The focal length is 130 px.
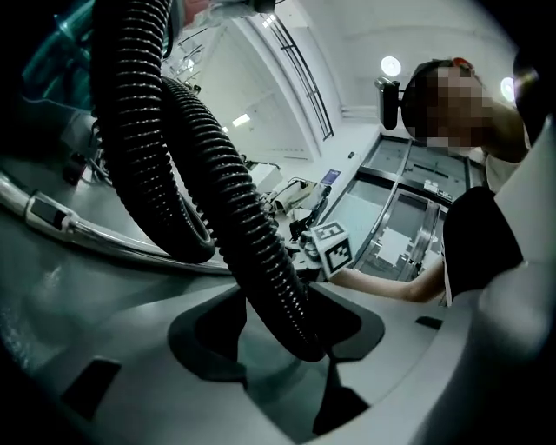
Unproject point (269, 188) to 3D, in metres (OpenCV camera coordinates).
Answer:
(-0.198, -0.805, 3.318)

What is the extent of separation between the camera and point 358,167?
2711mm

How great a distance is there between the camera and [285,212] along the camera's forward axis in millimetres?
2351

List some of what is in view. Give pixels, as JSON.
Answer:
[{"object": "black ribbed hose", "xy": [228, 195]}]

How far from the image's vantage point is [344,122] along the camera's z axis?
11.536 feet

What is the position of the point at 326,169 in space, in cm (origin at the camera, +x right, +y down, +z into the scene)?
(115.7, -119.7, 290.0)

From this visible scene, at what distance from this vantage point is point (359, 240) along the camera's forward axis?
6.889 ft

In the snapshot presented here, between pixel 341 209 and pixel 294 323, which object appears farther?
pixel 341 209

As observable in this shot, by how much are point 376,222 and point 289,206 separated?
157.9 centimetres

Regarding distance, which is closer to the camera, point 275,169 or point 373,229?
point 373,229

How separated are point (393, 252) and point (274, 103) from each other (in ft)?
12.569

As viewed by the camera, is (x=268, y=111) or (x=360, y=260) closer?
(x=360, y=260)

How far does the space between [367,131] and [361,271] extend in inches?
143.99

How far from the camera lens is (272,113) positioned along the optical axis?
9.264ft

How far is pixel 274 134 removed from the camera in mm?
3593

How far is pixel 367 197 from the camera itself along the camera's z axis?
245.4cm

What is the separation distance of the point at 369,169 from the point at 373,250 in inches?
74.17

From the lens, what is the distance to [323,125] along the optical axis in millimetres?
3143
